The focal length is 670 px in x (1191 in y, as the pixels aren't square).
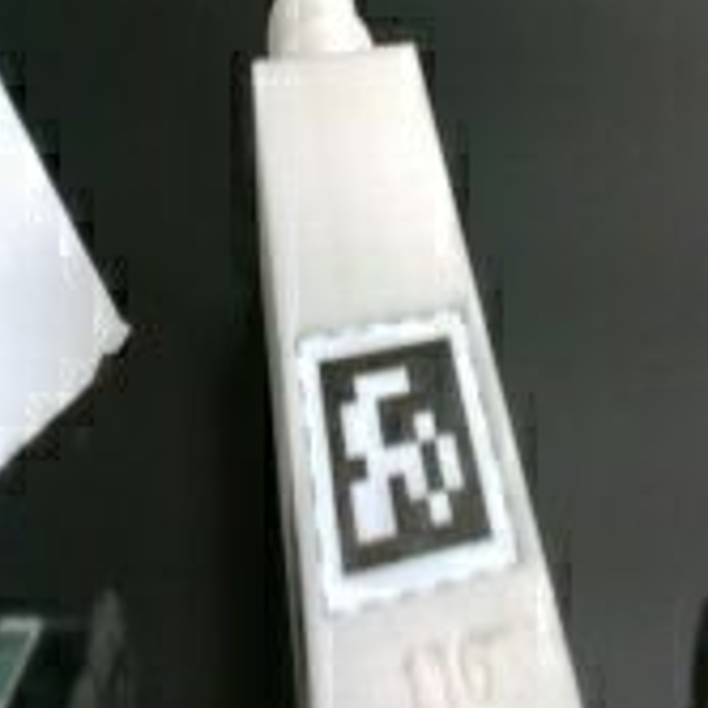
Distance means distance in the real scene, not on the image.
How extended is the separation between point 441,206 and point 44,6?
0.396 ft

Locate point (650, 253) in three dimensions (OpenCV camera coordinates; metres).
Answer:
(0.067, -0.013, 0.152)

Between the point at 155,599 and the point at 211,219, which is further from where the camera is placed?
the point at 211,219

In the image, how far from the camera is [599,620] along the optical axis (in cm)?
11.6

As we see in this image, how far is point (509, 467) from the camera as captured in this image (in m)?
0.089

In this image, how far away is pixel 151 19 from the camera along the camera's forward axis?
6.91 inches

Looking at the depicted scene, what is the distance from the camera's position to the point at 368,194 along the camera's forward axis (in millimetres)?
109

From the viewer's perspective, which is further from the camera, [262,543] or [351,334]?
[262,543]

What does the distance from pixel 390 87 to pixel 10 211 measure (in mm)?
84

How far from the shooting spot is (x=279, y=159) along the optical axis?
0.112 m

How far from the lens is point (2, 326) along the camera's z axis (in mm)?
133

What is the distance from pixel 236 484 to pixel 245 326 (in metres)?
0.022

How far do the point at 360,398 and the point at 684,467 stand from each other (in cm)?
7.3

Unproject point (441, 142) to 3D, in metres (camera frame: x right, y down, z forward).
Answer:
(0.021, -0.029, 0.162)

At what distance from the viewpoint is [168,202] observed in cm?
15.0

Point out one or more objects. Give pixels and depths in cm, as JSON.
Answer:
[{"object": "leg", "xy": [368, 275], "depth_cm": 10.2}]

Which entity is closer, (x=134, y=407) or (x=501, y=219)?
(x=134, y=407)

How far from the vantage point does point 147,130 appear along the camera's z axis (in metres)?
0.158
